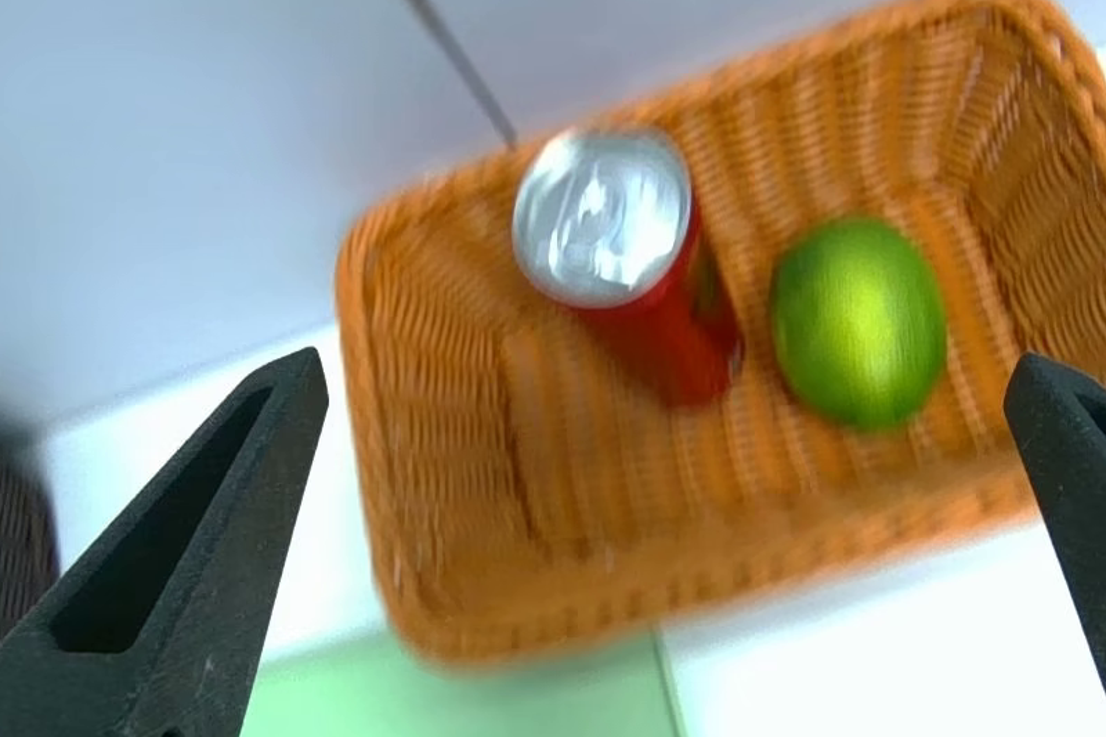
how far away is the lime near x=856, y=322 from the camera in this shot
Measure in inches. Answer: 12.7 in
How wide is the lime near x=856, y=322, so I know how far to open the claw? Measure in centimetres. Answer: 6.3 cm
